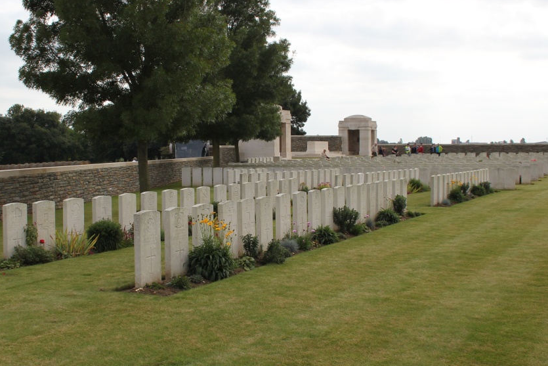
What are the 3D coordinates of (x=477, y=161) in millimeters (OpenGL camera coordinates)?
(9100, 939, -26435)

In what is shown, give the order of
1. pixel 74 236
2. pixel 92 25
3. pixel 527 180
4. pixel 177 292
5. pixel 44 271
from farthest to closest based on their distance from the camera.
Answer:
1. pixel 527 180
2. pixel 92 25
3. pixel 74 236
4. pixel 44 271
5. pixel 177 292

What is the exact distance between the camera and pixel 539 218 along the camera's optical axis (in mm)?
13064

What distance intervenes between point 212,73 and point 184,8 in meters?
3.28

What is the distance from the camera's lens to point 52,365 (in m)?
4.43

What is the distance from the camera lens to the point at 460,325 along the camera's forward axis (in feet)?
18.0

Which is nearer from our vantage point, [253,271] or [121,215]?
[253,271]

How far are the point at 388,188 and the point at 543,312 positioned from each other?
7.73 metres

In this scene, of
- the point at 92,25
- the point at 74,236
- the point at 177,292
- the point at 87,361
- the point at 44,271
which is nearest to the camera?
the point at 87,361

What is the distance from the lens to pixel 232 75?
86.4 ft

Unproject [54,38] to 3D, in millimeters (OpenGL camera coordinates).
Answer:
(-6405, 4207, -16764)

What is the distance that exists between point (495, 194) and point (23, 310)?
1617 centimetres

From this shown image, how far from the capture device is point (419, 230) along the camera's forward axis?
37.6 feet

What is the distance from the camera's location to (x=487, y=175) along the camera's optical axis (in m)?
20.3

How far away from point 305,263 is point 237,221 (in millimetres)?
1145

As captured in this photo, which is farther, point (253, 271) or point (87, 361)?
point (253, 271)

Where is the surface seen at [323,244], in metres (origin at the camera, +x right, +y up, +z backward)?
(0.85, -1.05, -9.98)

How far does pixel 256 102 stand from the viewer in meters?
27.2

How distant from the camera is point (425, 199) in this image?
17.3 metres

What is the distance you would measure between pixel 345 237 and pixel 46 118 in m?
46.1

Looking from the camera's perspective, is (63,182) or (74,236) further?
(63,182)

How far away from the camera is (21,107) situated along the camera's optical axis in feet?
173

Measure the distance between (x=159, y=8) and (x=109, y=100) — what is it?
11.8 feet
